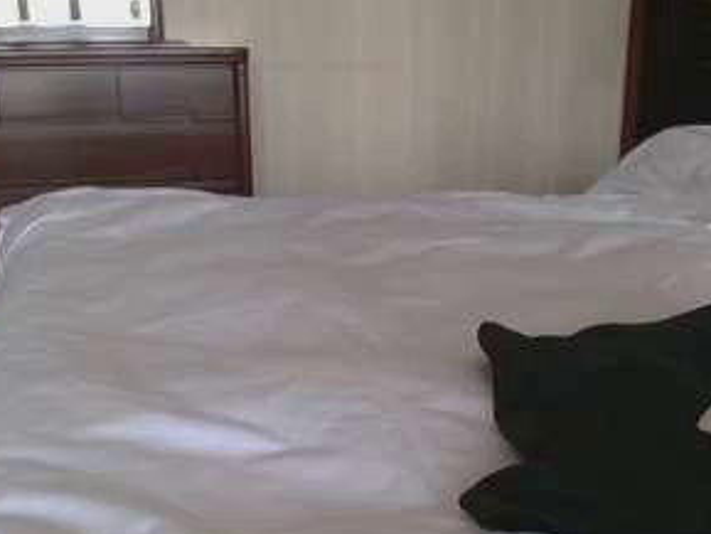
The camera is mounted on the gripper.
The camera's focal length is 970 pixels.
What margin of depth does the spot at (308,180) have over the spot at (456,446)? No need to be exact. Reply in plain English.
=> The distance from the camera to the spot at (308,180) minus the distance to the spot at (456,446) comes out to 10 ft.
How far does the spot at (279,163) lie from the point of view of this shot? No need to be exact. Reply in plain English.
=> In this image, the depth of the spot at (279,163) is roughly 12 ft.
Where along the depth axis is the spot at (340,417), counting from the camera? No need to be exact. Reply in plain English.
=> From the viewpoint of this photo, the spot at (340,417) is 2 ft away.
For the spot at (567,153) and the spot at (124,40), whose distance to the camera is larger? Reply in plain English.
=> Depth comparison of the spot at (567,153) and the spot at (124,40): the farther is the spot at (567,153).
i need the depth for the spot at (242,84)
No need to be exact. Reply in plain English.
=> From the lens, the spot at (242,84) is about 10 ft away.
